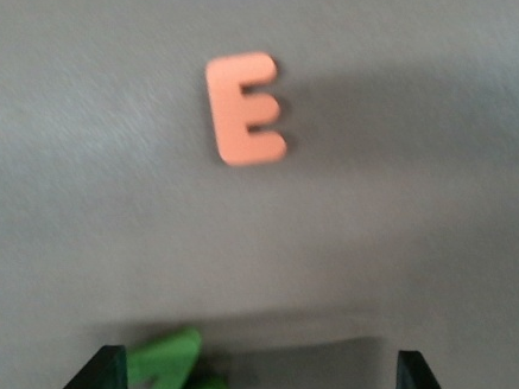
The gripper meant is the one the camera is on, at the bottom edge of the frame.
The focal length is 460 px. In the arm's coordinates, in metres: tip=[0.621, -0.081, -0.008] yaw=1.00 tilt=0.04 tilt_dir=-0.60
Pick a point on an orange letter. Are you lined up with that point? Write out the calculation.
Orange letter: pixel (238, 110)
Where the gripper would land: (262, 372)
Gap right in the picture ≈ -0.004 m
Gap up in the picture ≈ 0.091 m
Picture right, in the arm's axes = (cos(yaw), sin(yaw)) = (cos(1.00), sin(1.00)) = (0.540, 0.841)
Picture up, in the arm's axes = (-sin(yaw), cos(yaw)) = (-0.841, 0.540)
Move = gap right × picture right + gap up × picture up = -0.004 × (0.540, 0.841) + 0.091 × (-0.841, 0.540) = (-0.079, 0.046) m
New position = tip + move = (0.621, -0.081) + (-0.079, 0.046) = (0.542, -0.035) m
Distance to move = √((-0.079)² + 0.046²) = 0.091 m
Lined up (within 0.02 m)? 0.091 ≥ 0.02, so no
